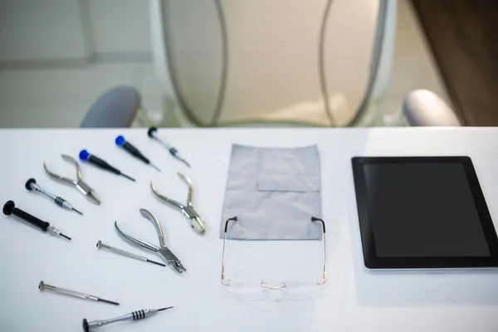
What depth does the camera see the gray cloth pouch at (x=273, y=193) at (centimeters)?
Close to 106.6 cm.

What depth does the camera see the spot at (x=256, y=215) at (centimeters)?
Close to 103.7 cm.

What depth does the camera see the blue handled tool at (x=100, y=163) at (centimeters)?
Close to 110.0 cm.

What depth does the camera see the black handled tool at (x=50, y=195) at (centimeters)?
Close to 106.8 cm.

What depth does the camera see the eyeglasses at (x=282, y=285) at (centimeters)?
Close to 95.8 cm.

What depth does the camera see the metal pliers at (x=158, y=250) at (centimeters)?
Close to 99.1 cm.

